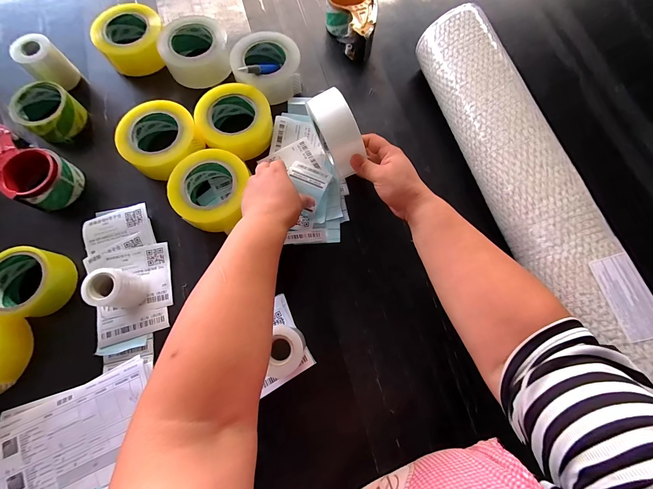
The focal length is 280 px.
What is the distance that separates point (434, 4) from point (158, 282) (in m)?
0.77

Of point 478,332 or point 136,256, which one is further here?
point 136,256

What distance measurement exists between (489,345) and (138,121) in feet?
1.94

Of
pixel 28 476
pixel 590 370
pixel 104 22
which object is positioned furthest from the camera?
pixel 104 22

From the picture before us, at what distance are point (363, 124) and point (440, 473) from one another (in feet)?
1.69

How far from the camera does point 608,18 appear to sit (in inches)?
25.41

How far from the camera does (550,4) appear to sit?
605 mm

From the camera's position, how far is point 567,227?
364mm

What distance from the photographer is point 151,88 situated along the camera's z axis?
55.4 centimetres

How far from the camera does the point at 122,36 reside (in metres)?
0.54

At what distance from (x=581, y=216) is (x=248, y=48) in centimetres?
58.6

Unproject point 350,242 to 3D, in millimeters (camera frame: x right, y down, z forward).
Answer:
(39, -3, 453)

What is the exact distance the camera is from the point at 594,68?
0.55 metres

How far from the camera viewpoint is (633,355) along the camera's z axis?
1.054ft

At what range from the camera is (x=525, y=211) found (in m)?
0.39

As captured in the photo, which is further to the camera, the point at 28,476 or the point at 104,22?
the point at 104,22

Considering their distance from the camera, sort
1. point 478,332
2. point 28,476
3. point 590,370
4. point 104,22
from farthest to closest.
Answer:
point 104,22 → point 28,476 → point 478,332 → point 590,370

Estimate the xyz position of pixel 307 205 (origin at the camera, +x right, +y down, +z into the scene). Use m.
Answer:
(-0.030, -0.062, 0.440)

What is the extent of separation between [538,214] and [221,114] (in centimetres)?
52.4

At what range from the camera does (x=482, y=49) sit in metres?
0.43

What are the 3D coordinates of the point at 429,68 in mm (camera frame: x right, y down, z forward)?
(181, -310, 491)

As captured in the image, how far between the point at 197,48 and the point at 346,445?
728mm

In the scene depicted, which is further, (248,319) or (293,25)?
(293,25)
